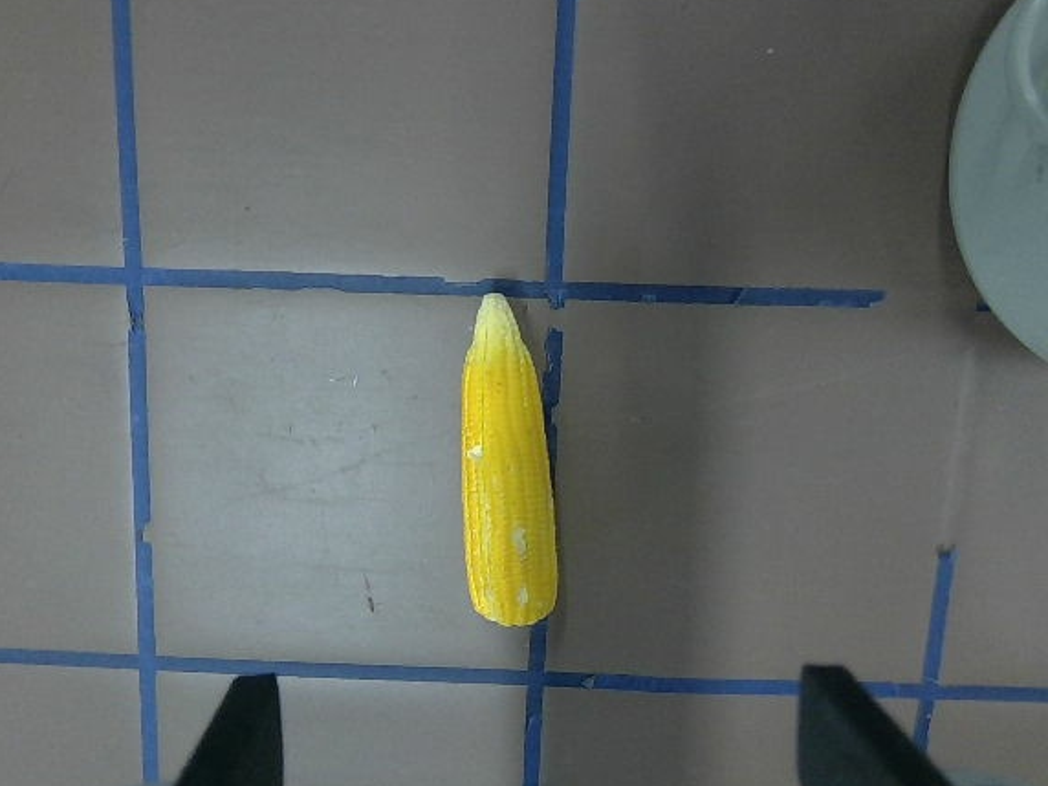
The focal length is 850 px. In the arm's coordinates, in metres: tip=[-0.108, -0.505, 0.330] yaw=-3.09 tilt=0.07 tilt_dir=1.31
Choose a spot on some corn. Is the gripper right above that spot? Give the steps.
Corn: at (508, 512)
Where the gripper would land: (502, 397)
Offset right in the image ≈ 0.002 m
Offset up in the image ≈ -0.060 m
Image right, in the arm's axes = (cos(yaw), sin(yaw)) = (cos(-3.09), sin(-3.09)) = (-0.999, -0.052)
Image up, in the arm's axes = (-sin(yaw), cos(yaw)) = (0.052, -0.999)
Move = offset right · image right + offset up · image up = 0.002 · (-0.999, -0.052) + (-0.060) · (0.052, -0.999) = (-0.005, 0.060) m
Target = tip + move = (-0.108, -0.505) + (-0.005, 0.060) = (-0.113, -0.445) m
Distance to move = √((-0.005)² + 0.060²) = 0.060 m
Lined up (within 0.02 m)? 0.060 ≥ 0.02, so no
